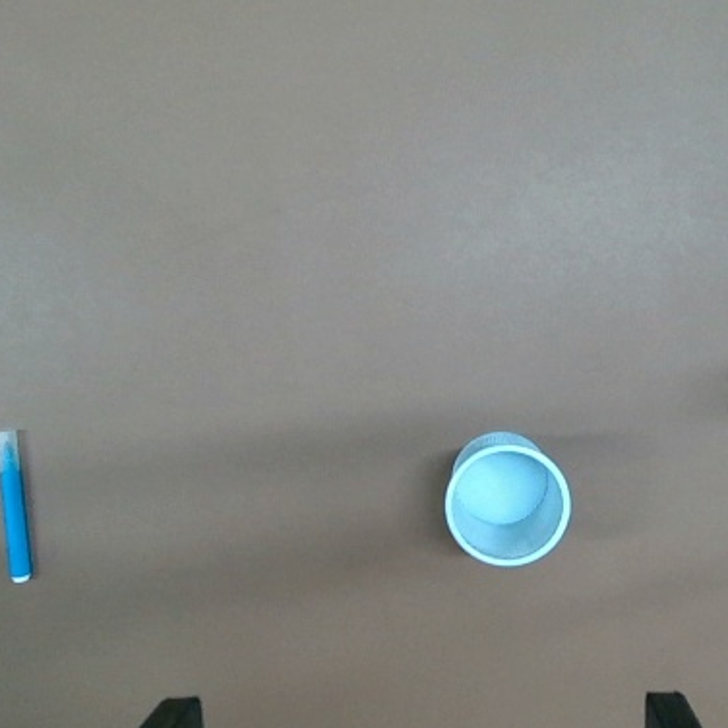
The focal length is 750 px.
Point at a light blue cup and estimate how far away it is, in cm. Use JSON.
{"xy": [506, 498], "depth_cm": 62.0}
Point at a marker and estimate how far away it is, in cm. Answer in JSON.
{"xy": [8, 440], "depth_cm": 62.4}
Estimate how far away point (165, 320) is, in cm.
61.0
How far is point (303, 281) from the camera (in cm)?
60.4
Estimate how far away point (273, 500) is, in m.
0.635
